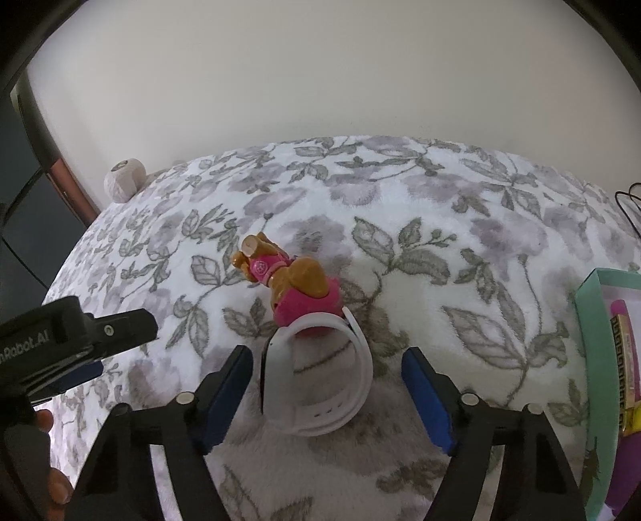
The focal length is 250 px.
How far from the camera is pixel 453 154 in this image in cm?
22.0

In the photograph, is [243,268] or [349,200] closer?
[243,268]

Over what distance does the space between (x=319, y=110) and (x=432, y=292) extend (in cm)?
30.5

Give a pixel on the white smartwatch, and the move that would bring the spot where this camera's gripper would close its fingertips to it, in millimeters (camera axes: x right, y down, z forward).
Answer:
(317, 375), offset (-5, 13, -5)

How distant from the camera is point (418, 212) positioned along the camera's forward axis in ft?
0.577

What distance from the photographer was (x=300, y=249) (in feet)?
0.588

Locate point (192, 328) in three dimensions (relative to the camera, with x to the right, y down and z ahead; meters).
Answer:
(-0.096, 0.033, 0.159)

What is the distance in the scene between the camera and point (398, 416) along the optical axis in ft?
0.337

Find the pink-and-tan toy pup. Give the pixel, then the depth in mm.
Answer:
(293, 281), 116 mm

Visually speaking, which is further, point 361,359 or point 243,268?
point 243,268

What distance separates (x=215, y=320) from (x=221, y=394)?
9.2 centimetres

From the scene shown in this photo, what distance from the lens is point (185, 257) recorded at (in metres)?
0.211

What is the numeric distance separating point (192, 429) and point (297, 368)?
2.94 inches

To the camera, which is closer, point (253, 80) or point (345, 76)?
point (345, 76)

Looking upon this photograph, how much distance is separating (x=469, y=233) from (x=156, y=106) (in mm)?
620

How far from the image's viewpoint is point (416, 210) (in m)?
0.178

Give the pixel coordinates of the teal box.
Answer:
(593, 361)

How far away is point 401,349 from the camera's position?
0.122 meters

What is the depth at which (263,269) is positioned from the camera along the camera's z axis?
13.3cm

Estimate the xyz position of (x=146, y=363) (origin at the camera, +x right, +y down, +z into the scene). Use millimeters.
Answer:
(-140, 64, 149)
